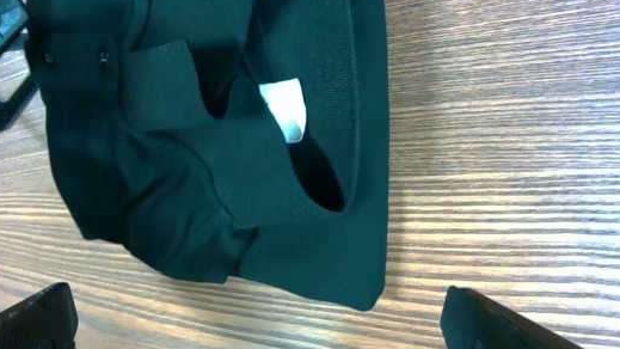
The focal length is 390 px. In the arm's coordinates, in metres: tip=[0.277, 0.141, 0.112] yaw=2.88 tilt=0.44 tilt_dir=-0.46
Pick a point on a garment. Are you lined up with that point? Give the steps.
Garment: at (169, 26)
Going straight down, the gripper lands at: (363, 165)
Gap right in the picture ≈ -0.114 m
Gap up in the picture ≈ 0.062 m
Picture right, in the arm's axes = (cos(yaw), sin(yaw)) = (cos(2.88), sin(2.88)) = (-0.966, 0.259)
Picture up, in the arm's axes = (-sin(yaw), cos(yaw)) = (-0.259, -0.966)
Move = gap right * picture right + gap up * picture up = -0.114 * (-0.966, 0.259) + 0.062 * (-0.259, -0.966) = (0.094, -0.089) m
Target = tip + move = (0.277, 0.141) + (0.094, -0.089) = (0.371, 0.052) m
Length of the move = sqrt(0.094^2 + (-0.089)^2) = 0.129 m
Lined up (within 0.02 m)? 0.129 >= 0.02, so no
